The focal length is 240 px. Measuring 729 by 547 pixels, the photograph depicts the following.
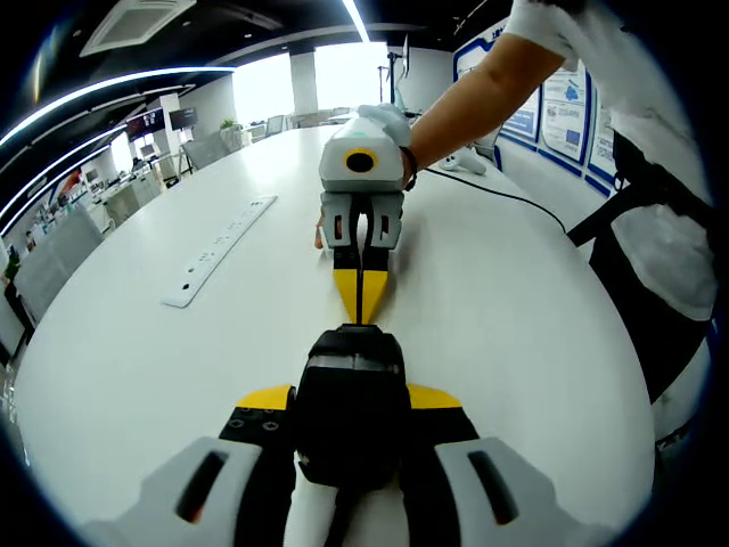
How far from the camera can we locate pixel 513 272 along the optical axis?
248mm

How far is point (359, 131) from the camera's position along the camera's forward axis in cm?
17.3

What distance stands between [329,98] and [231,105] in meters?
2.690

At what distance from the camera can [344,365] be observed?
8.8cm

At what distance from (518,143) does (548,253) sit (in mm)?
2752

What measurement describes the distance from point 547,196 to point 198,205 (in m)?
2.561

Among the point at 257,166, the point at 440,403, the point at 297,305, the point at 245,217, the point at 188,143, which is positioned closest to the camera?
the point at 440,403

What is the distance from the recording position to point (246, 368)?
0.172 m

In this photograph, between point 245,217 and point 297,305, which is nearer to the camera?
point 297,305

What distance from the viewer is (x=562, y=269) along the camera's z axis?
0.249 meters

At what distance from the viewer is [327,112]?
4580 millimetres

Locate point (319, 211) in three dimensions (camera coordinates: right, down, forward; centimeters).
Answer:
(-6.1, -10.5, 37.5)

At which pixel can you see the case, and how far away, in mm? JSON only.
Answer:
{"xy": [354, 427], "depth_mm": 70}

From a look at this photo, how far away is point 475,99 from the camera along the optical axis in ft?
0.684

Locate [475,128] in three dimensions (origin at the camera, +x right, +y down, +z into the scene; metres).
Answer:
(0.150, -0.188, 0.234)

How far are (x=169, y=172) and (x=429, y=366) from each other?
19.443 ft

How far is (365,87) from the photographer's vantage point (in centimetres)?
414.3
